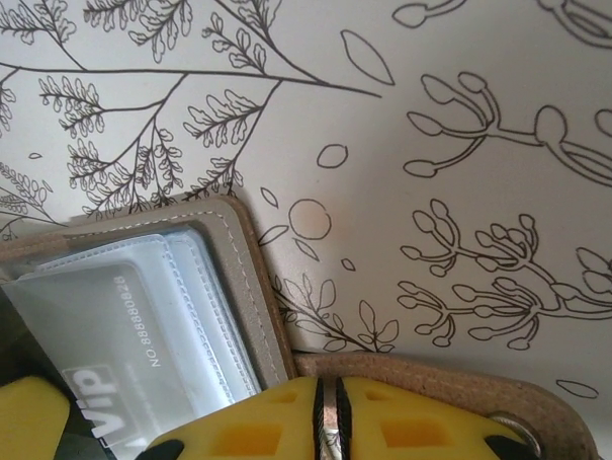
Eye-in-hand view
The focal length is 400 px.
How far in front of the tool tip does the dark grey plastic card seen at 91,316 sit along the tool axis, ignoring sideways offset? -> 1.7 cm
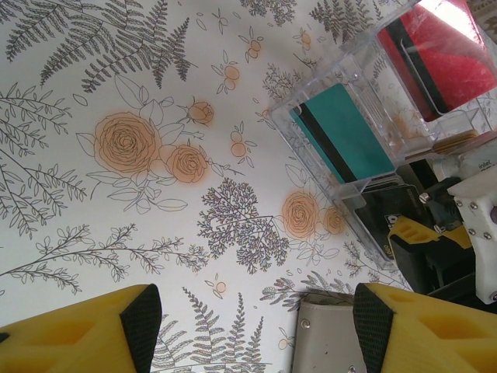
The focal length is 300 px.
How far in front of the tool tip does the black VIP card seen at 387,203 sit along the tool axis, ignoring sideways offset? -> 15.9 cm
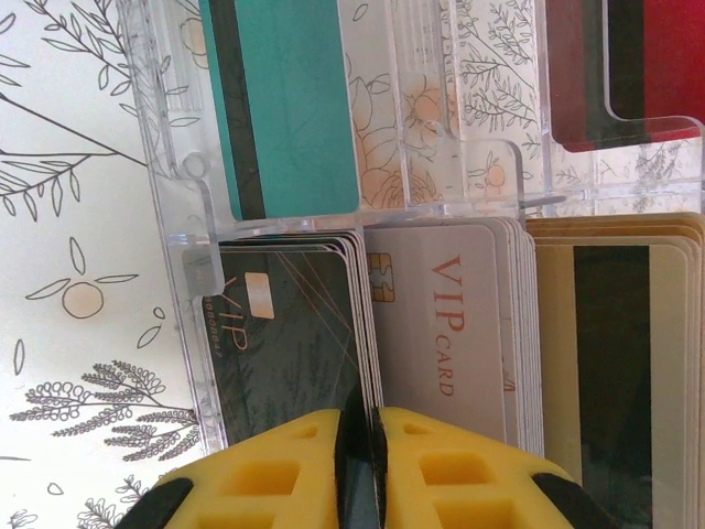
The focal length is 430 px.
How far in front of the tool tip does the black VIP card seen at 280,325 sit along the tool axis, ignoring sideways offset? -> 1.2 cm
